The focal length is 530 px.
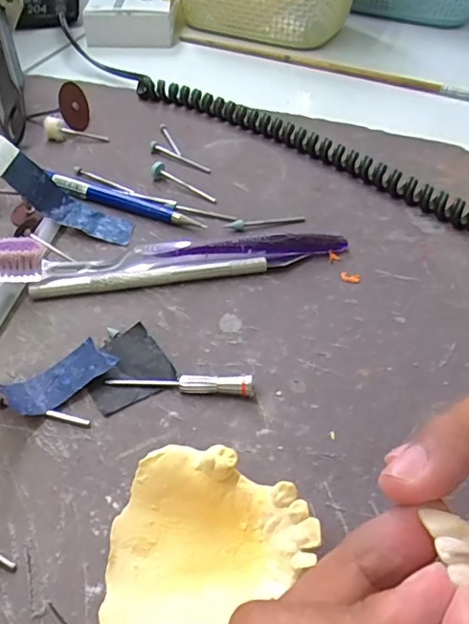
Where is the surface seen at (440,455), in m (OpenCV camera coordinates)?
(0.049, 0.034, 0.131)

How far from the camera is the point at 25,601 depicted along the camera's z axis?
0.161 meters

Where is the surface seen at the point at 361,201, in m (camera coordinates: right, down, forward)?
(0.075, -0.066, 0.321)

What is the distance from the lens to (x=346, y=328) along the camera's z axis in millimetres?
248

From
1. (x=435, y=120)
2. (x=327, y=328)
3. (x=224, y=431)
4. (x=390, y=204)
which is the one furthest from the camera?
(x=435, y=120)

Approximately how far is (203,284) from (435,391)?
11.4 cm

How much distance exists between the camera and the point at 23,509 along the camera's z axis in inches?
7.07

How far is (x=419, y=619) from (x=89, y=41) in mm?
503

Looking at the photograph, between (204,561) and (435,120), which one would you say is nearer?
(204,561)

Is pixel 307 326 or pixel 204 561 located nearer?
pixel 204 561

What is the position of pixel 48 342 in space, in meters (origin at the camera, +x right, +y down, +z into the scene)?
(-0.082, 0.013, 0.231)

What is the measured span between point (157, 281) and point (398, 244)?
134 mm

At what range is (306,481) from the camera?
0.643ft

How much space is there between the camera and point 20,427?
0.201 meters

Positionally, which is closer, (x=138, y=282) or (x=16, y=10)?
(x=138, y=282)

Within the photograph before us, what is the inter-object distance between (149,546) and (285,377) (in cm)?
8.8

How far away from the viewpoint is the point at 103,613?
0.479ft

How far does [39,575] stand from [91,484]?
3.3 cm

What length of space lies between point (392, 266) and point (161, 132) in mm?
184

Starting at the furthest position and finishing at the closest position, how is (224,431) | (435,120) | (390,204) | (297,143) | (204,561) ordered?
(435,120) → (297,143) → (390,204) → (224,431) → (204,561)

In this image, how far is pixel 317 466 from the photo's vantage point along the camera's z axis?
0.199m

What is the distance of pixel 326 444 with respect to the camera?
20.6cm

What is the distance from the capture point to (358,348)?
24.0 cm
